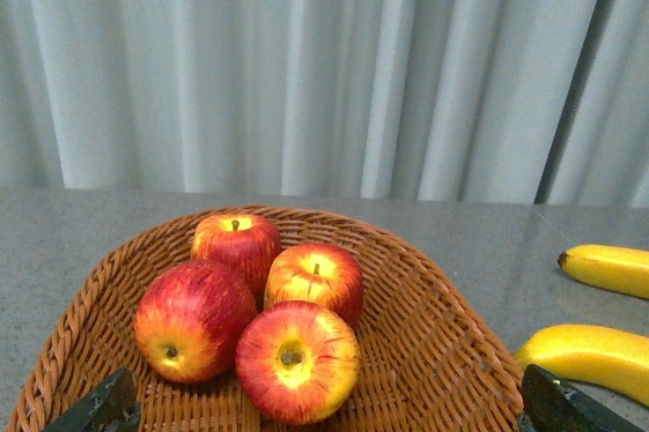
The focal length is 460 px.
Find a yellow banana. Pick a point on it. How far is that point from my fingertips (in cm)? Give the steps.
Where the fingertips would meet: pixel (319, 373), depth ≈ 10.2 cm
Yellow banana: pixel (594, 355), depth ≈ 30.9 cm
Forward = object depth − fingertip depth = 30.9 − 10.2 = 20.7 cm
Right of the fingertips ≈ 20.4 cm
Down from the fingertips ≈ 3.2 cm
Straight-line distance = √(forward² + right² + down²) = √(20.7² + 20.4² + 3.2²) = 29.2 cm
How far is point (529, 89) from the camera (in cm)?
57.2
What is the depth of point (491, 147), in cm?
62.9
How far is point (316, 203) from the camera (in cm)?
62.9
